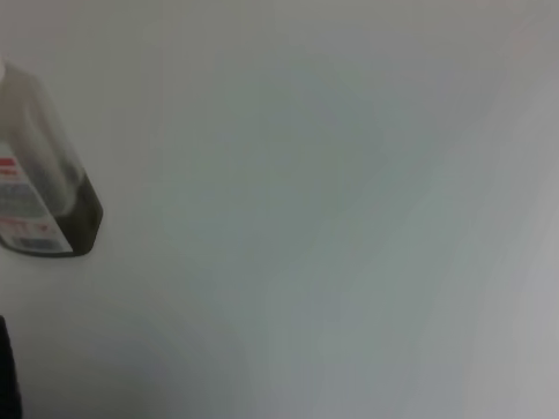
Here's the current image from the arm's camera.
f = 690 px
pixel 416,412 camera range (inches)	13.4
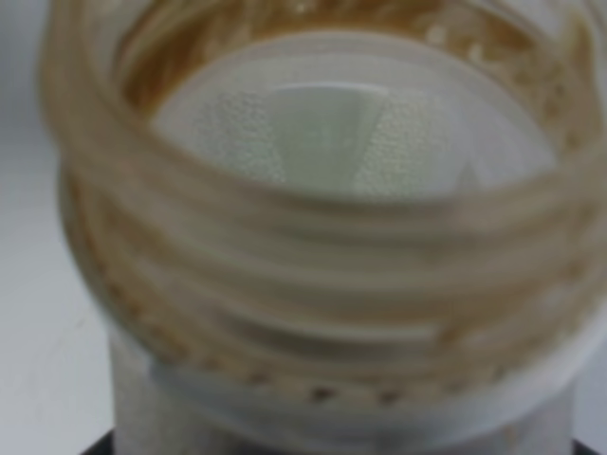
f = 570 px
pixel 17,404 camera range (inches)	7.1
